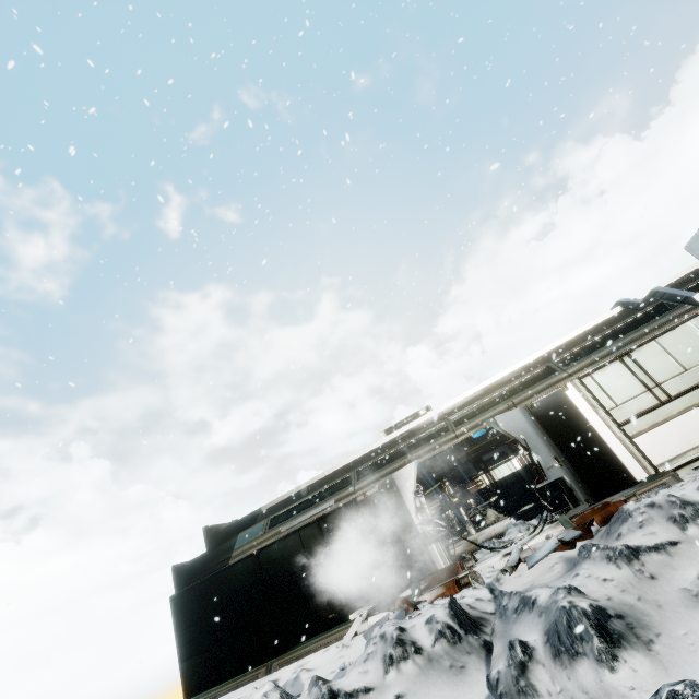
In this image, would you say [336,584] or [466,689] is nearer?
[466,689]

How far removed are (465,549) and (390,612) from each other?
7454 millimetres

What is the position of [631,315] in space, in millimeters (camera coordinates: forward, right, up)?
(11461, 9258, 1128)

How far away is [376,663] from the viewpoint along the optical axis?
5551 millimetres

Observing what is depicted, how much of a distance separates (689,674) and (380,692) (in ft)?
12.4

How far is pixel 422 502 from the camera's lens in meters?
10.0

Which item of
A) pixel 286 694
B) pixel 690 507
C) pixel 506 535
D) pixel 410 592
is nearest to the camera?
pixel 690 507

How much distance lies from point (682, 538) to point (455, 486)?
38.6ft

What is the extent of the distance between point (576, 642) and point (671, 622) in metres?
1.09

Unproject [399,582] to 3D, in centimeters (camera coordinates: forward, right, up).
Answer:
(950, 135, -634)

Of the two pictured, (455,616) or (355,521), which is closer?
(455,616)

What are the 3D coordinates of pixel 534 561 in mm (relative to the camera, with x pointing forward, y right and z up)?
(6863, 3635, -4172)

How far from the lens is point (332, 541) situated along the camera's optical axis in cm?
1027

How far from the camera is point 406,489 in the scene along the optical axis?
959cm

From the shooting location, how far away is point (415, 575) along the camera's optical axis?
29.1 ft

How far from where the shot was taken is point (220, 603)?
429 inches

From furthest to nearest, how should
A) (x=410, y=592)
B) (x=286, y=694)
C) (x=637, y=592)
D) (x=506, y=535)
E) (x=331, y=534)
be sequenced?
(x=331, y=534), (x=506, y=535), (x=410, y=592), (x=286, y=694), (x=637, y=592)

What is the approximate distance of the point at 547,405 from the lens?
9.53m

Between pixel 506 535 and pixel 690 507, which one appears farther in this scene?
pixel 506 535

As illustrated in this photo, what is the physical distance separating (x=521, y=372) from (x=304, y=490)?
9.36 m

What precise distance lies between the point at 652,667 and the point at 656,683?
6.0 inches

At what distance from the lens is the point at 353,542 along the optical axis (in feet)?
33.0

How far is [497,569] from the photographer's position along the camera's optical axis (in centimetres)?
795
